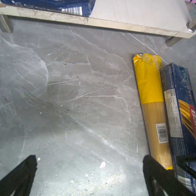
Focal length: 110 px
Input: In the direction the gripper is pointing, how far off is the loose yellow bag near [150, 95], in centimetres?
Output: 17.0 centimetres.
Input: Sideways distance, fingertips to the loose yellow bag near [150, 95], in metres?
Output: Right 0.144 metres.
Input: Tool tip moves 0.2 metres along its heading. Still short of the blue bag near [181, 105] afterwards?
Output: No.
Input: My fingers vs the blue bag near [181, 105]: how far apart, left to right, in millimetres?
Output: Right 194 millimetres.
